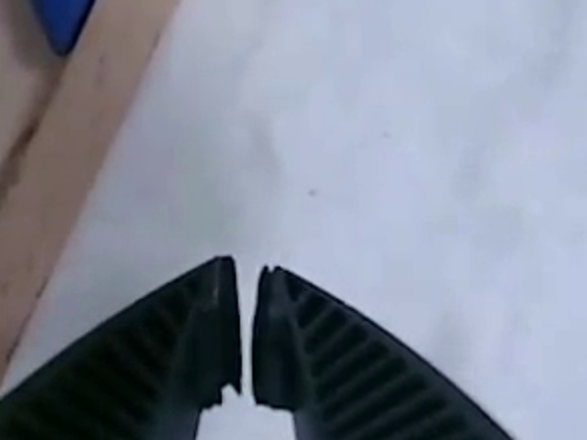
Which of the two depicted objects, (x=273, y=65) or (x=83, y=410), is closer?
(x=83, y=410)

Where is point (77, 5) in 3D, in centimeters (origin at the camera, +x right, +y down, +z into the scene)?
(-2.8, -2.8, 11.7)

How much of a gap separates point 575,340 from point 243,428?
0.053 meters

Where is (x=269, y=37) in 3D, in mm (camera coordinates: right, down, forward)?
(-3, -26, 129)

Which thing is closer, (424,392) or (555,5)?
(424,392)

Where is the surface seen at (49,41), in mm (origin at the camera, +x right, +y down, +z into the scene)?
(-32, -24, 119)

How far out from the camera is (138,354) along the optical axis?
4.27 inches

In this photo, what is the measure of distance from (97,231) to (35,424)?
4.0cm

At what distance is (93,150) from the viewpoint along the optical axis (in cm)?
12.1

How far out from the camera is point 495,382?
0.142m

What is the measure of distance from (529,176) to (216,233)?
0.048 meters

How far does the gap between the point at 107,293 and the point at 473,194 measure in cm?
5.6

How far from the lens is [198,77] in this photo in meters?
0.129

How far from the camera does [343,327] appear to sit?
11.2cm

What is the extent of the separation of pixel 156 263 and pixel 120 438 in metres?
0.041

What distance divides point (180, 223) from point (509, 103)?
52mm

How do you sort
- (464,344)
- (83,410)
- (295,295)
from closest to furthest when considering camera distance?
(83,410) → (295,295) → (464,344)

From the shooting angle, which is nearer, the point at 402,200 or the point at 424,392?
the point at 424,392

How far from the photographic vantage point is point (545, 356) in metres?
0.142

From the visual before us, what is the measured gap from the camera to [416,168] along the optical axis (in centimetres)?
13.5

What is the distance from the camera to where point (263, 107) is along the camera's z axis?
0.131m

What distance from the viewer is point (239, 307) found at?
126 millimetres

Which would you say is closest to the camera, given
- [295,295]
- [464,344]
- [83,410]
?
[83,410]
